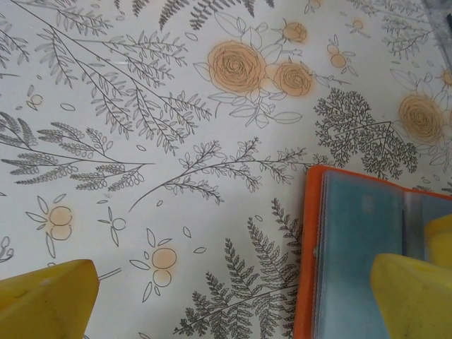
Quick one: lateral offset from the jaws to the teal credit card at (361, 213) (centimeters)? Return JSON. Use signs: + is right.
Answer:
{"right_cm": 7.7}
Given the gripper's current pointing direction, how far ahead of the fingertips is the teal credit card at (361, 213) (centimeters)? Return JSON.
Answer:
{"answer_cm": 6.5}
